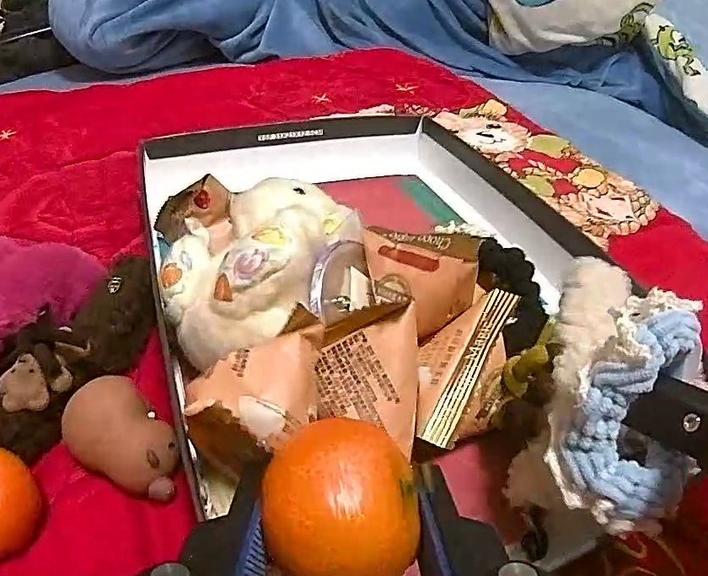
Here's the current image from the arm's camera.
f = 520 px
How far away does pixel (x=251, y=323) sit from the point where this was shot (inches)? Say it as you would aloud.

Six inches.

For my depth test, please say which of pixel (x=73, y=83) and pixel (x=551, y=234) is the farther object.

Pixel (x=73, y=83).

What's the depth to pixel (x=147, y=344) (inches)? Say it as you would aloud.

Eight inches.

If I'm looking through this camera, how far away is pixel (x=330, y=256) (inches)? Say it as you would aloud.

Seven inches.

Where along the depth axis is pixel (x=400, y=468), counting from the camera (inches)? Say it as you would aloud.

Four inches.

What's the camera's distance to pixel (x=167, y=104) (inches)? Say it as you would aloud.

Nineteen inches.

Roughly how far is pixel (x=167, y=104) from pixel (x=147, y=344) in the actual scene (inches)? Say it as you would aloud.

Fifteen inches.

Estimate the real-world distance between pixel (x=551, y=234) and pixel (x=400, y=468). Give it in inches. Say it as you would aloud.

Eight inches.

